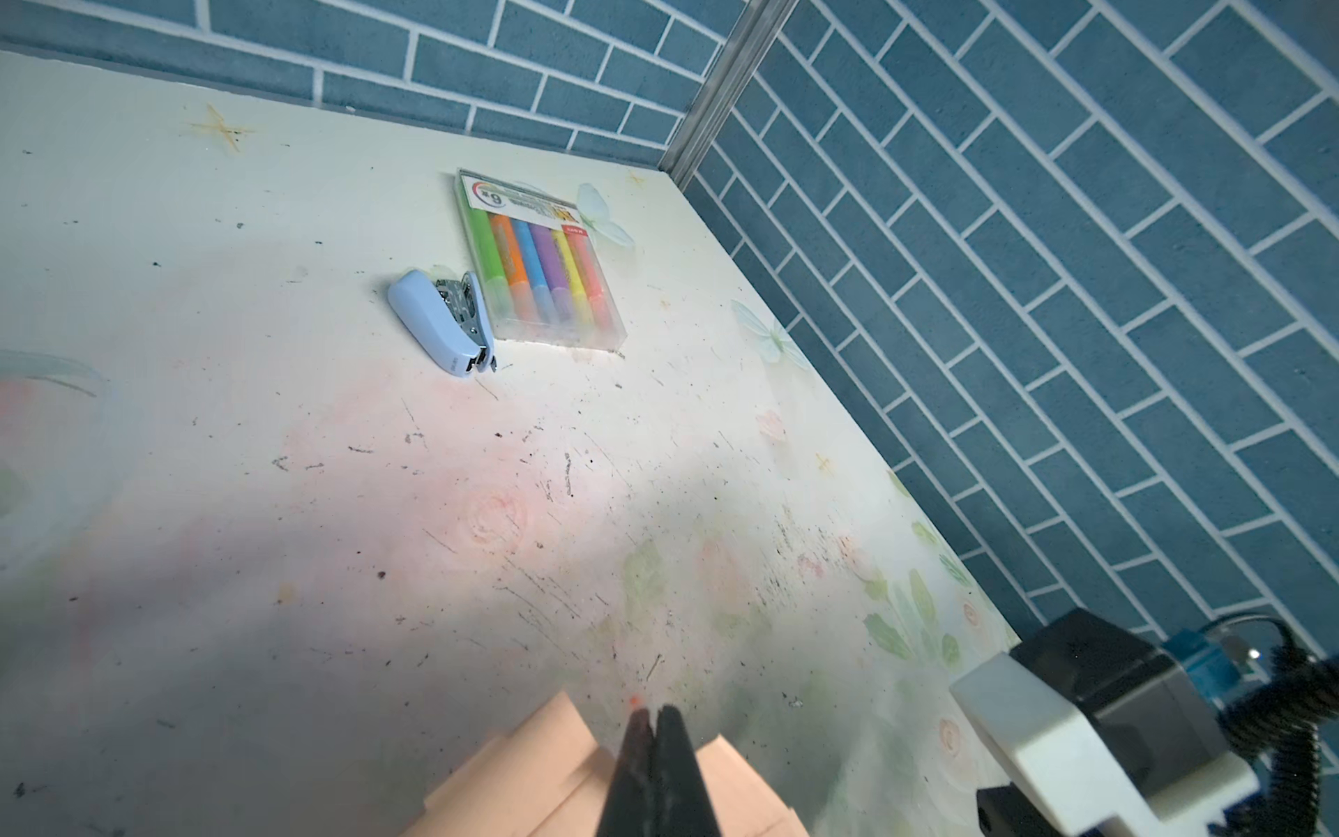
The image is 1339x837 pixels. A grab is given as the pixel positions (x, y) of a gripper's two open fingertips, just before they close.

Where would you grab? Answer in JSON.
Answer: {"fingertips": [[390, 348], [504, 320]]}

